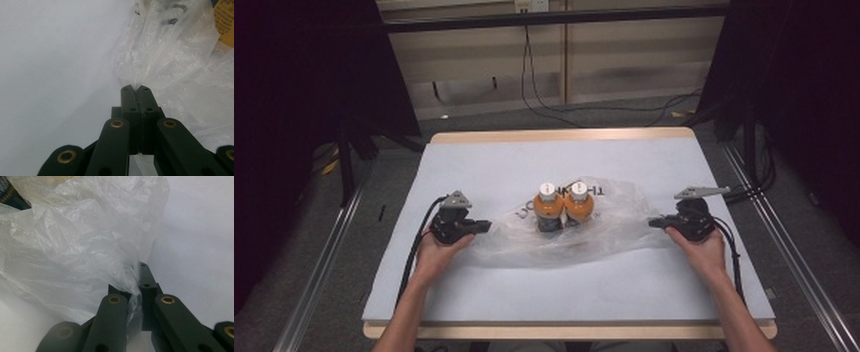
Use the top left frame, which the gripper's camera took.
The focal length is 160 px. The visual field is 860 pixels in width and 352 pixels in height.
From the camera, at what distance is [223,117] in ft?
0.367

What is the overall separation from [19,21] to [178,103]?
183 millimetres

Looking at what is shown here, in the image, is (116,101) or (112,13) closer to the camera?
(116,101)

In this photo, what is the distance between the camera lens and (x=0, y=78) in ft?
0.457

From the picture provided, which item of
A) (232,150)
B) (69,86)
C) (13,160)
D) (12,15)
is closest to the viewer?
(232,150)

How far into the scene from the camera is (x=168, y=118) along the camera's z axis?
0.074 m

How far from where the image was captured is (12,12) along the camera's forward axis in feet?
0.586

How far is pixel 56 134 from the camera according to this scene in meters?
0.121

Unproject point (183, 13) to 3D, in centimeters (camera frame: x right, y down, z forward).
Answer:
(6.6, -7.4, 15.6)

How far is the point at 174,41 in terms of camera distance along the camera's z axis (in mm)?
148

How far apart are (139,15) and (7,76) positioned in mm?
142

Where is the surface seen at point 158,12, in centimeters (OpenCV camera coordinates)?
(4.2, -7.5, 15.8)

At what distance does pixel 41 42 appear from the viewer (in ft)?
0.528

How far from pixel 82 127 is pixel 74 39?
94 millimetres

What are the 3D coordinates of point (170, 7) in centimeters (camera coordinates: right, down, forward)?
(5.5, -8.2, 16.0)

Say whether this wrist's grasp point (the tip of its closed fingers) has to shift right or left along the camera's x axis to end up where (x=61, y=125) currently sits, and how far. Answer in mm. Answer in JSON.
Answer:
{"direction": "left", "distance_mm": 55}

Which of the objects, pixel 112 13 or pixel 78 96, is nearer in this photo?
pixel 78 96

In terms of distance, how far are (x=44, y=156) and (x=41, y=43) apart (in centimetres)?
10.8

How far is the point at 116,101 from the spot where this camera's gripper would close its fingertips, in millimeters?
27

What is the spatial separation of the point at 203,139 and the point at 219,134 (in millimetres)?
12

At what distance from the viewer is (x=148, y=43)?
148 mm

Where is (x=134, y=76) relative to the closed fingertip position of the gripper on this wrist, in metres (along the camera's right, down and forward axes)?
(0.003, -0.017, 0.017)

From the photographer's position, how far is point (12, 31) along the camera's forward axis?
16.5cm

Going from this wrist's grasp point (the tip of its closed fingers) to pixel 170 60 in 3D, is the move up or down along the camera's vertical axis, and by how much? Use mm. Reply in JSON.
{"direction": "up", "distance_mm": 32}

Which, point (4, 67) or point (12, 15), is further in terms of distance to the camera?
point (12, 15)

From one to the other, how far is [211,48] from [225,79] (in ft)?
0.098

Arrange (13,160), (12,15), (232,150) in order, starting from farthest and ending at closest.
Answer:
(12,15) → (13,160) → (232,150)
